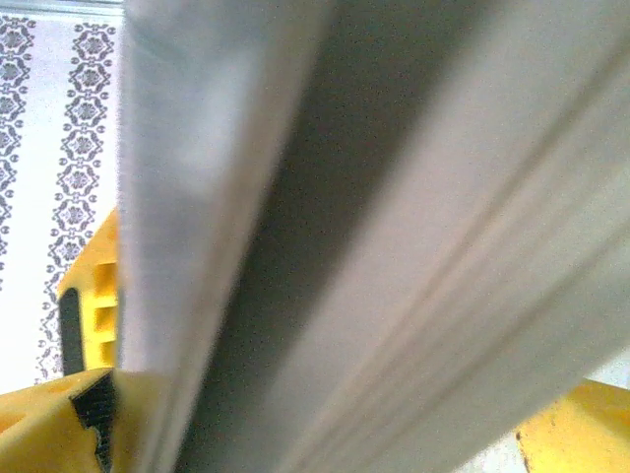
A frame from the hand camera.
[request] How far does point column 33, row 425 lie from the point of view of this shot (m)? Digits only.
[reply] 0.066
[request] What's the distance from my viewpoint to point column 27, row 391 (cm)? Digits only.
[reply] 7.7
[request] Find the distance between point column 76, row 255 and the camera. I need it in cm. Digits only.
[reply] 62.8
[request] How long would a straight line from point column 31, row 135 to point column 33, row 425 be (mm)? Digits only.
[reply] 745
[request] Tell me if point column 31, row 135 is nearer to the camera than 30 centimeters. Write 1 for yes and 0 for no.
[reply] 0
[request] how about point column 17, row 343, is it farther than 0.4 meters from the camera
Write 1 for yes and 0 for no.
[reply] 1
